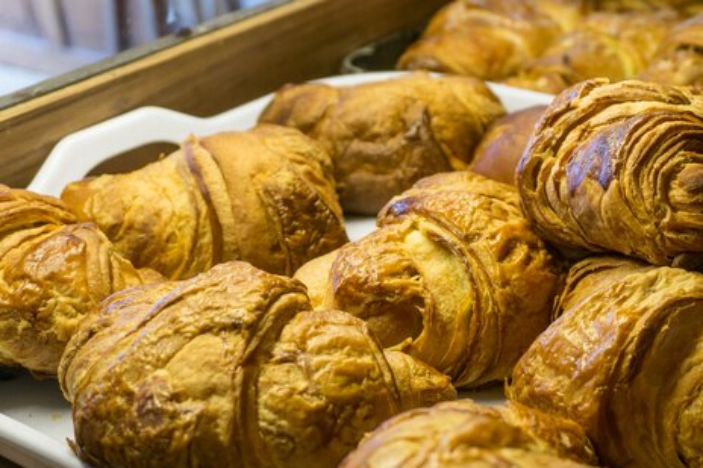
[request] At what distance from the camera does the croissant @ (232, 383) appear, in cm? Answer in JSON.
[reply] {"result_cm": 49.4}
